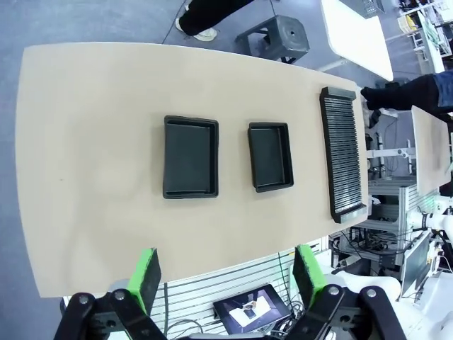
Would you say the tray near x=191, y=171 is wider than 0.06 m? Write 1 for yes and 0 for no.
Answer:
1
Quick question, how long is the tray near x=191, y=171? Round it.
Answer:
0.19 m.
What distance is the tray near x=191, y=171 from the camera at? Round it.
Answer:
0.62 m.
